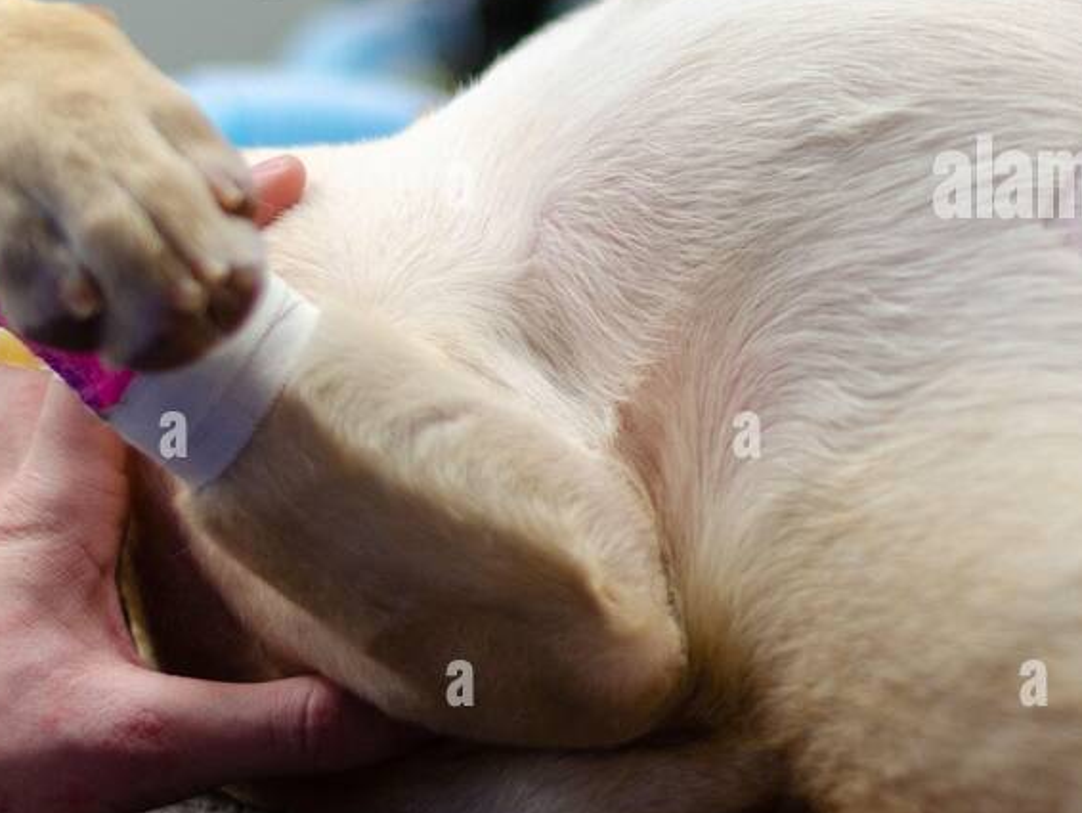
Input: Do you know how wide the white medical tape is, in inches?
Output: 0.8 inches
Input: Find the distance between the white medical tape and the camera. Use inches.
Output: 32.5 inches
